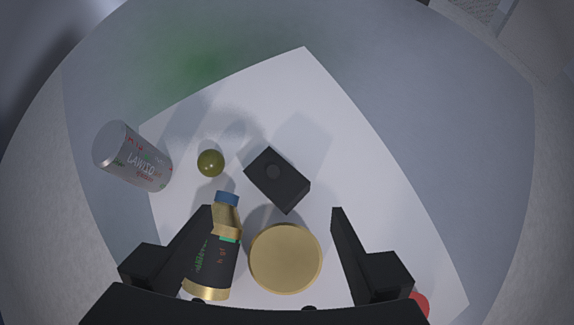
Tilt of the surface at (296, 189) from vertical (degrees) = 90 degrees
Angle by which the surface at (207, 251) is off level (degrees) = 9 degrees
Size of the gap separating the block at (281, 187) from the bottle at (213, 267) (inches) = 1 inch
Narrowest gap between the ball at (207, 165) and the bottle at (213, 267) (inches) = 1 inch
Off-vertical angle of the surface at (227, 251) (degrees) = 38 degrees
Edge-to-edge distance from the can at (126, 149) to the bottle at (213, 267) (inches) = 4 inches
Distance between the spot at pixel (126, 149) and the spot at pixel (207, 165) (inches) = 4 inches
